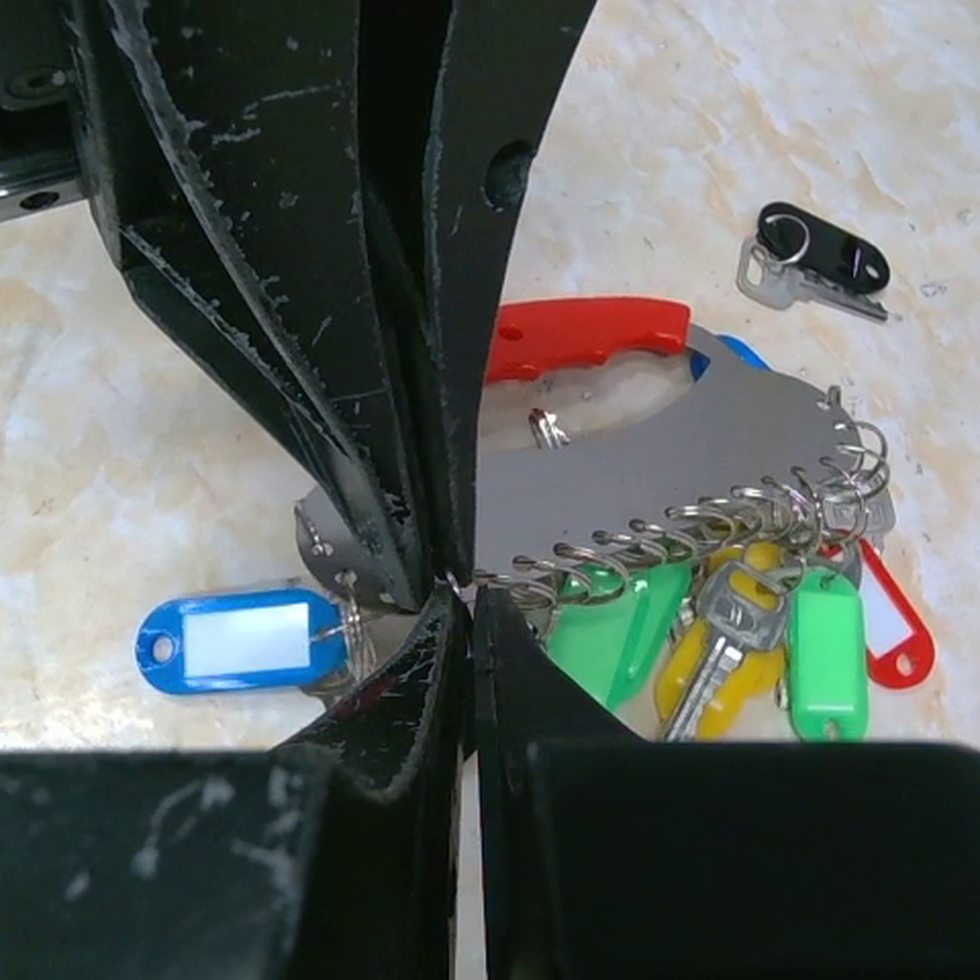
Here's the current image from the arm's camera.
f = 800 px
Question: When handing tools across in bottom-to-top image order, which of the blue-tagged key seen at x=278, y=638 or the red grip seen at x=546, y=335 passes over last?
Answer: the red grip

Question: Would a person facing the camera see the blue-tagged key seen at x=278, y=638 to the left of the red grip?
Answer: no

Question: Sweeping a ruler's edge bottom-to-top across the picture, which object does it meet first, the red grip or the blue-tagged key seen at x=278, y=638?
Answer: the blue-tagged key

Question: Which side of the blue-tagged key seen at x=278, y=638, right or left from the camera's view, is nearer to the red grip for a hand to reach in?
Answer: right

